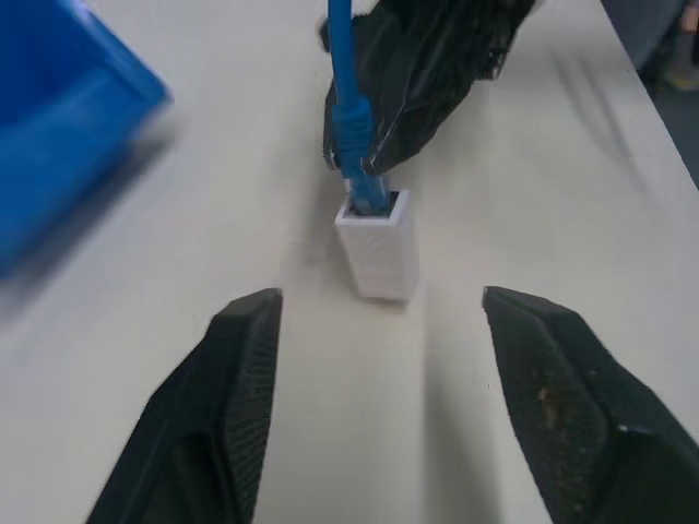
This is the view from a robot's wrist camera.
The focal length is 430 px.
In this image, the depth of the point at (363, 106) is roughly 10.3 centimeters.
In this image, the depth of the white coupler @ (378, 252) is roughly 13.7 centimeters.
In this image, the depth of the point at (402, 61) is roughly 11.8 centimeters.
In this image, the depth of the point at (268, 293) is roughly 9.4 centimeters.
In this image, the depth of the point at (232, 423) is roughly 6.5 centimeters.
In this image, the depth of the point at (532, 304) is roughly 8.3 centimeters.
